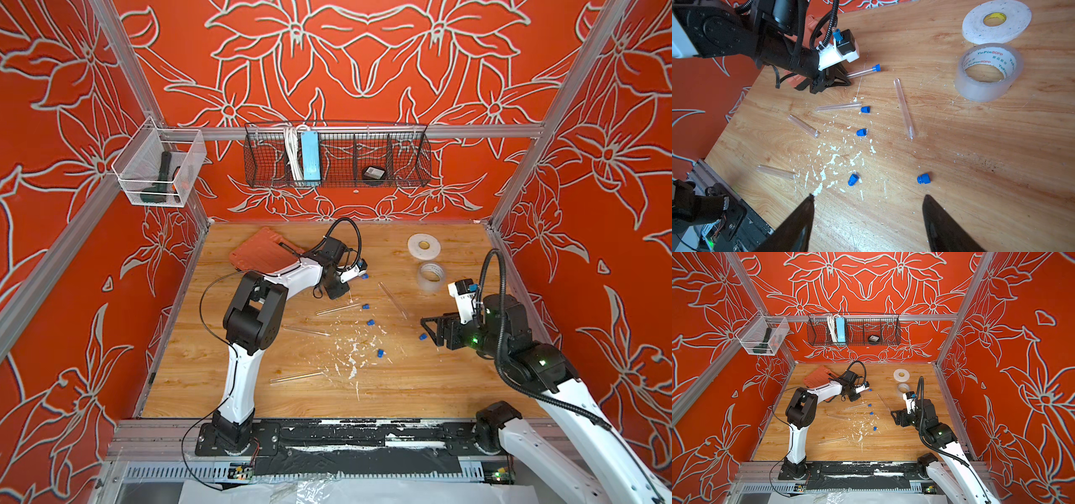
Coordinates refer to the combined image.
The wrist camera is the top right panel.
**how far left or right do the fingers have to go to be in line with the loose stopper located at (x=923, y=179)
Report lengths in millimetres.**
95 to the right

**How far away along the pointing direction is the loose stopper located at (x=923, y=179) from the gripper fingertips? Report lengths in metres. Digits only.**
0.121

